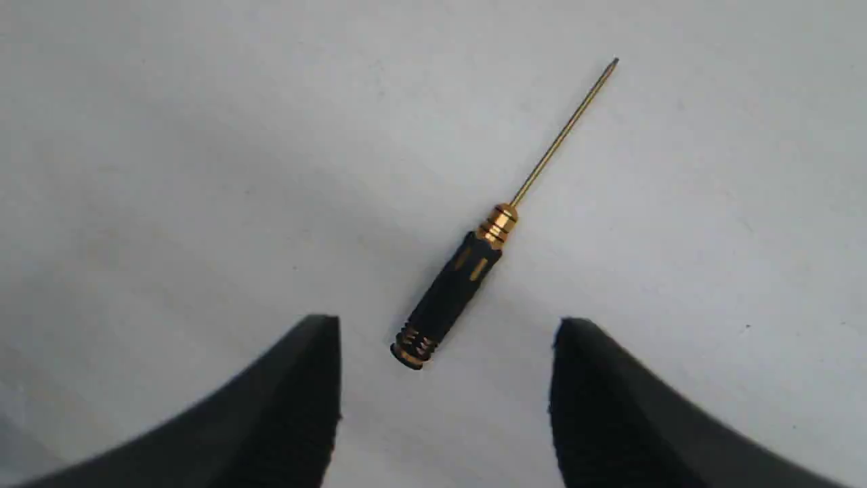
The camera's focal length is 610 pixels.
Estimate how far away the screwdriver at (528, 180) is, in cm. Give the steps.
True span ≈ 16.8 cm
Edges: (402, 362), (612, 60)
Apparent span = √((612 - 402)² + (362 - 60)²) = 368 px
Depth = focal length × true span / apparent span = 610 × 16.8 / 368 = 27.8 cm
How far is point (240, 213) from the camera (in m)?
0.298
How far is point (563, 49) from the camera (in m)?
0.279
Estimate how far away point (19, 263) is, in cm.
31.2
